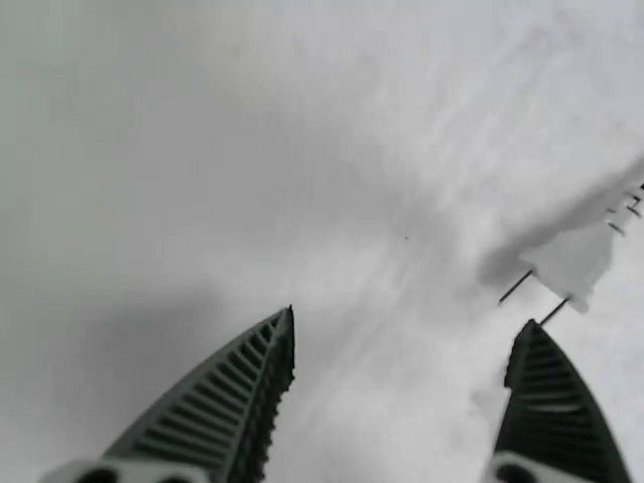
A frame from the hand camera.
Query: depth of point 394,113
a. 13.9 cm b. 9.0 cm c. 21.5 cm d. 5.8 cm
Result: a. 13.9 cm
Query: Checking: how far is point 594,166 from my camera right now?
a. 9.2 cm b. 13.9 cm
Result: b. 13.9 cm
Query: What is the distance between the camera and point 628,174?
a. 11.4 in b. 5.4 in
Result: b. 5.4 in
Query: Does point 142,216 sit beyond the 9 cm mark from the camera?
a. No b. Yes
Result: b. Yes
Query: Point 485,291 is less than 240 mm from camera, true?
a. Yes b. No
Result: a. Yes
